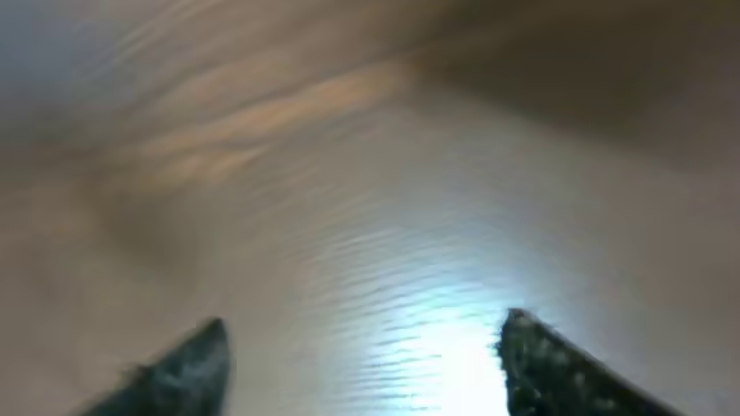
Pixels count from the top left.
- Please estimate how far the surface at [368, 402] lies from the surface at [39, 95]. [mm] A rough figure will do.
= 273
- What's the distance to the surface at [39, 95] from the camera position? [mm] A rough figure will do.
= 253
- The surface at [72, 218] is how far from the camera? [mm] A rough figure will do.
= 261
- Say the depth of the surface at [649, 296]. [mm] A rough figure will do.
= 166
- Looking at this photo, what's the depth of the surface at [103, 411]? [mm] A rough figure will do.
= 61
